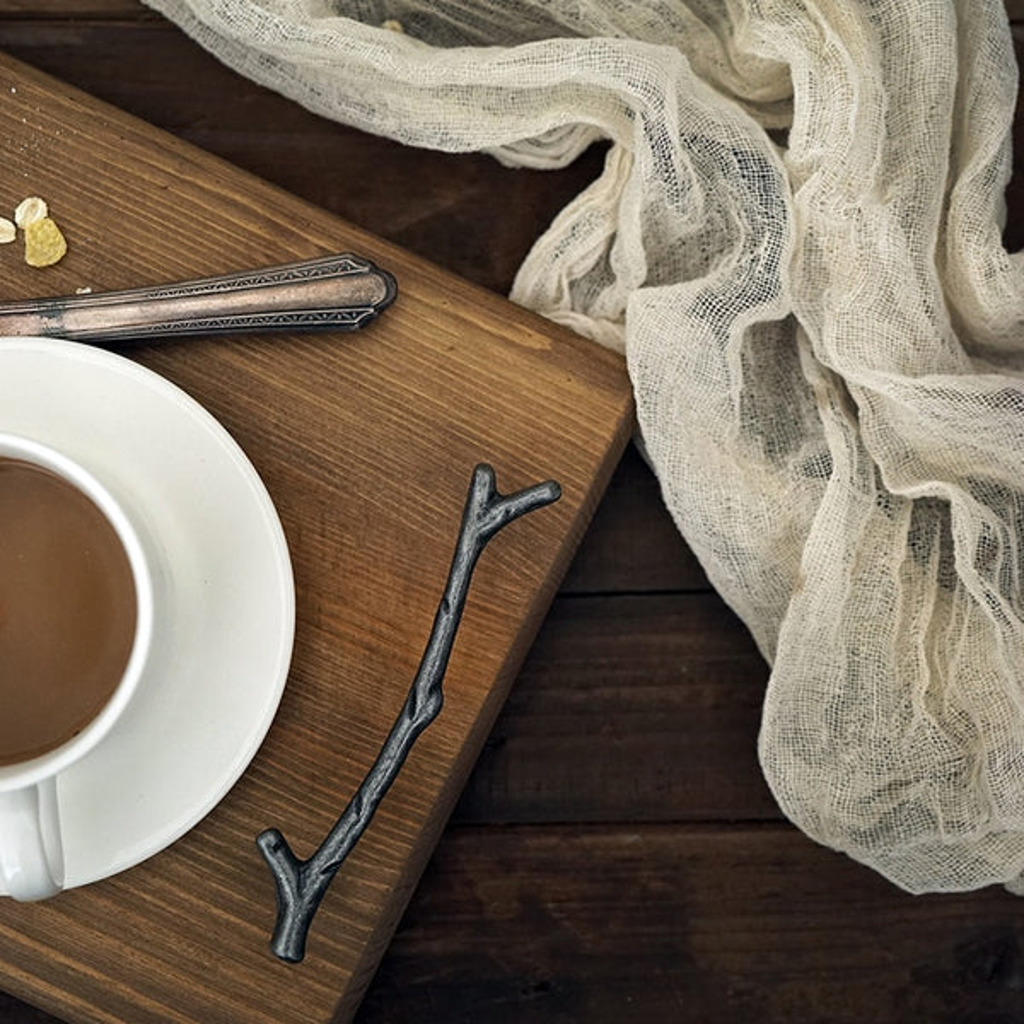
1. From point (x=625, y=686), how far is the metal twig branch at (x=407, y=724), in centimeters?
I get 15.5 centimeters.
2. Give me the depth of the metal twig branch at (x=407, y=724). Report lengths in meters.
0.543 meters.
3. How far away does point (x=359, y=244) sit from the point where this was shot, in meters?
Its depth is about 0.612 meters.
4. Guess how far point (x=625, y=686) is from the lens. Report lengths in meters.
That's 0.683 meters.
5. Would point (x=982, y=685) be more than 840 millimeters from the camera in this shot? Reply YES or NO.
NO
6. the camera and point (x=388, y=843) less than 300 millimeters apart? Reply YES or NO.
NO
